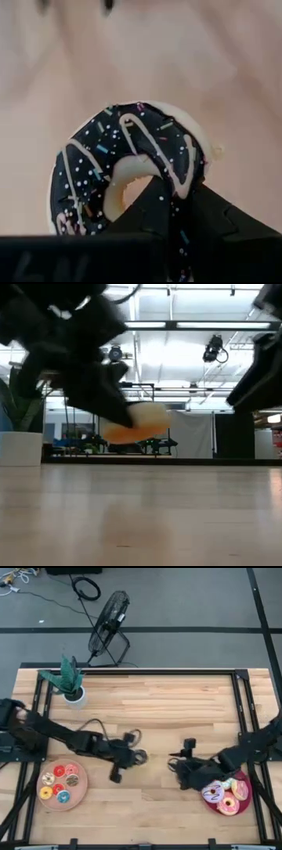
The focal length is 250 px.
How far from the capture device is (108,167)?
10.9cm

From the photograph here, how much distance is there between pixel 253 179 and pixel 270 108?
5.5 cm

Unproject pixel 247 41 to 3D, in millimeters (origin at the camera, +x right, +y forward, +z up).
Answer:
(89, 209, 84)

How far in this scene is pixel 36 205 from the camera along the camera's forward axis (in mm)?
197

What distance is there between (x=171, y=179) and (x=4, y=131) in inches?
8.12

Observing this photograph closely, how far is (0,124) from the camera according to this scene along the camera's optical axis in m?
0.248

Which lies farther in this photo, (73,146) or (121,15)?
(121,15)

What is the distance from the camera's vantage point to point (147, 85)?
0.218 m

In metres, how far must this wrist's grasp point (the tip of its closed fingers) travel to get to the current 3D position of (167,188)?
0.022

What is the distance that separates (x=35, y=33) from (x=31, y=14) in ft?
0.136

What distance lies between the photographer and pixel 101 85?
0.232m

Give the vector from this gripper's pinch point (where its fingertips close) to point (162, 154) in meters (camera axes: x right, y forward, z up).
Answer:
(-0.007, -0.014, 0.015)

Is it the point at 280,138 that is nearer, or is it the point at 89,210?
the point at 89,210

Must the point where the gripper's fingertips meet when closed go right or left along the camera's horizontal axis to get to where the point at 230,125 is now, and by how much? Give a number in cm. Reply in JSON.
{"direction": "right", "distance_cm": 5.0}

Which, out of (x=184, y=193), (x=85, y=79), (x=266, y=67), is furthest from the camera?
(x=85, y=79)

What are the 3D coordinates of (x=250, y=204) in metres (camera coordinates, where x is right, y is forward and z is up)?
(0.068, 0.153, -0.039)

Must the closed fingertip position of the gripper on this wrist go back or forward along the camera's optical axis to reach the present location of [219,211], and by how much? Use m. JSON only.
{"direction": "back", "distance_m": 0.039}

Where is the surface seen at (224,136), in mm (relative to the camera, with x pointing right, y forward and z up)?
(59, 178, 3)

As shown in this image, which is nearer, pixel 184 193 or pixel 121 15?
pixel 184 193

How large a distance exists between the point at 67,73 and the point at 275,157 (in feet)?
0.653

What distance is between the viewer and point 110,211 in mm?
111

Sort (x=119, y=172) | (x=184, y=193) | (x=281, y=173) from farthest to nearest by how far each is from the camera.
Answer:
(x=281, y=173), (x=119, y=172), (x=184, y=193)

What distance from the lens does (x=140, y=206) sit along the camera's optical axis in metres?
0.074

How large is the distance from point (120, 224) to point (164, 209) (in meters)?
0.014

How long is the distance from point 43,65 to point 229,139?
0.668 ft

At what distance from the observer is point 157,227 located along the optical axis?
0.062 metres

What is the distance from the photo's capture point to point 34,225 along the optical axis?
190mm
